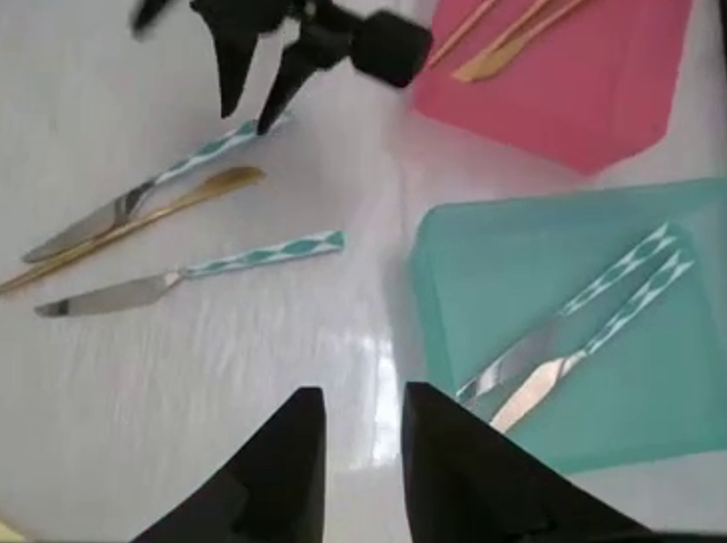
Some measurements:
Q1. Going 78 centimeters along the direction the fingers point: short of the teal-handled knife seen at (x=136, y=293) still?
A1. no

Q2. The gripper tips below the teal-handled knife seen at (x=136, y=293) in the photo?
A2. yes

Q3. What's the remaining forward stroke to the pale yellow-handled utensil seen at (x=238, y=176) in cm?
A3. 41

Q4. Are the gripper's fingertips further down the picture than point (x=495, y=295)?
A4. yes

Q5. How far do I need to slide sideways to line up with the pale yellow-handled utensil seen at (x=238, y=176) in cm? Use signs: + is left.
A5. 5

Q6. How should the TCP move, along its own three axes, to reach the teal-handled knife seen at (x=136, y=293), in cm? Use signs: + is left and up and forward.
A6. (13, -10, 36)

